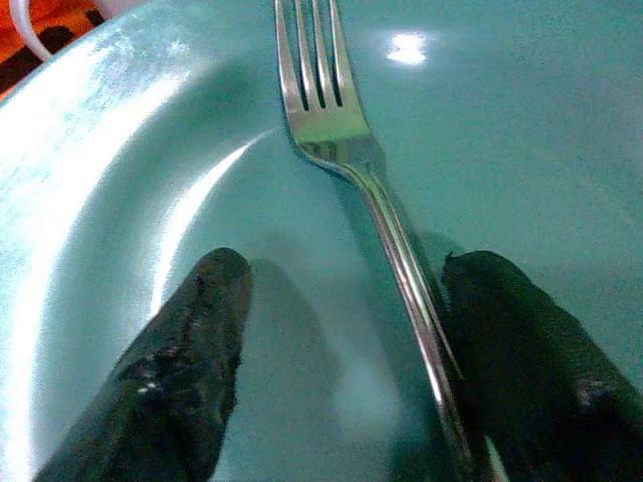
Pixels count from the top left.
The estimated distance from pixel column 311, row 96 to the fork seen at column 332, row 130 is 0.5 inches.
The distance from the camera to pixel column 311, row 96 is 4.8 inches.
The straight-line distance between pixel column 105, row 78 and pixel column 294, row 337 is 3.3 inches.
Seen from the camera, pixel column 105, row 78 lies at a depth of 4.2 inches.
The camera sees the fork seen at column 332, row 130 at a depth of 4.7 inches.
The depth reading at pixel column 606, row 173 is 4.4 inches.
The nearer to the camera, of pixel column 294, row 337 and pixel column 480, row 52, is pixel column 294, row 337.
